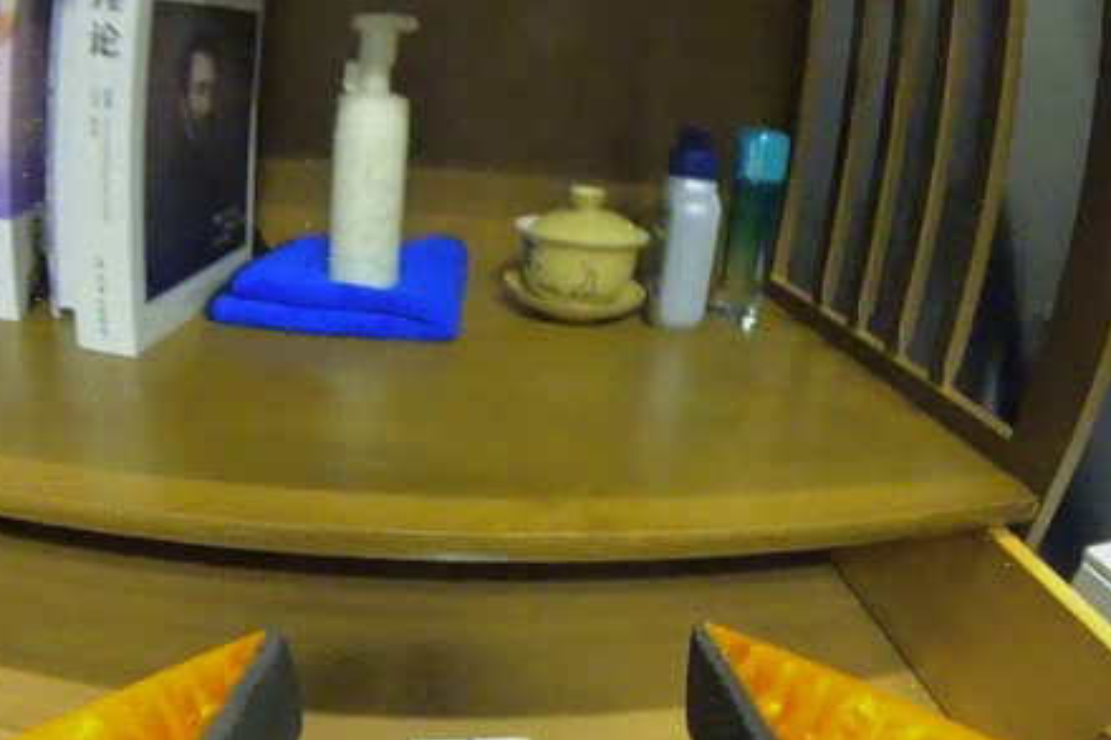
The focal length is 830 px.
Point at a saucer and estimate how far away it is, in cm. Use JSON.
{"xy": [551, 306], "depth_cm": 49.5}
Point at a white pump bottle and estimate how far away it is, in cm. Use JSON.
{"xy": [372, 125], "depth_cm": 47.3}
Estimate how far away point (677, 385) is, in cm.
41.8
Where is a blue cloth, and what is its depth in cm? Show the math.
Position in the image: (281, 294)
Opposite edges: (228, 287), (463, 287)
Apparent span = 463 - 228 = 235 px
Physical span ≈ 13.8 cm
Depth = focal length × physical span / apparent span = 830 × 13.8 / 235 = 48.7 cm
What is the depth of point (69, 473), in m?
0.273
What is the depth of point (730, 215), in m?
0.522
